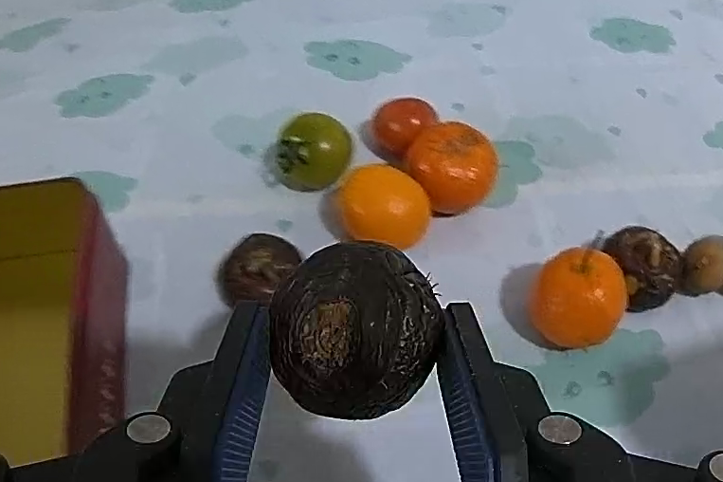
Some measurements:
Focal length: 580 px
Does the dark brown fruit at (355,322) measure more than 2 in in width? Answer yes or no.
no
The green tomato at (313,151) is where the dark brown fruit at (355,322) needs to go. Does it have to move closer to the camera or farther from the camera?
farther
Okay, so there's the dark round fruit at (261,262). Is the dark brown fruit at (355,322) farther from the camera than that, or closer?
closer
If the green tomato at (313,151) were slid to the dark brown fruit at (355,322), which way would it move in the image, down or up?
down
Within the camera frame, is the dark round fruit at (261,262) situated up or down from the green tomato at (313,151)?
down
